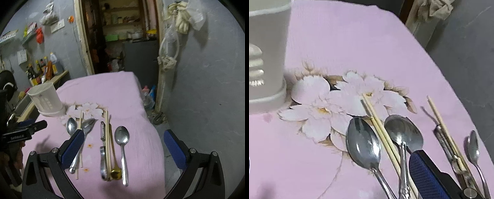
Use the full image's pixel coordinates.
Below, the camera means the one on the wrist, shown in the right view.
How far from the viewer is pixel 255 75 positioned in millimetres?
169

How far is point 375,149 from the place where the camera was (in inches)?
8.17

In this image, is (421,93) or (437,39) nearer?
(421,93)

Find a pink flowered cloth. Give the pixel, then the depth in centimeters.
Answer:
[332,39], 34.2 centimeters

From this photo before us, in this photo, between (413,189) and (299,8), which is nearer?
(413,189)

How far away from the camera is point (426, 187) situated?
9.3 centimetres

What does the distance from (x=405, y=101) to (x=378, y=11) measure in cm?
30.6

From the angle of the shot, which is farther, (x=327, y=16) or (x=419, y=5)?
(x=419, y=5)

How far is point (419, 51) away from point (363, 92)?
0.212 meters

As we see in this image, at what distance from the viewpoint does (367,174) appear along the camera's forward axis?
0.651 feet

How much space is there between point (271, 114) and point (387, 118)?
14.8 centimetres

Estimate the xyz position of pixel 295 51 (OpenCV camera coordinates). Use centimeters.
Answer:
(-11.9, -7.7, 29.1)

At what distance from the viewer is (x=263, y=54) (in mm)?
156

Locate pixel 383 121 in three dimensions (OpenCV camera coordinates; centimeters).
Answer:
(1.6, 2.8, 25.6)

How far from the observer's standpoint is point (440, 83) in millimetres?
364

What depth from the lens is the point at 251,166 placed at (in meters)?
0.162

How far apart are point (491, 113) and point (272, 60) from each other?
0.779 meters

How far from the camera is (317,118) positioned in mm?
224
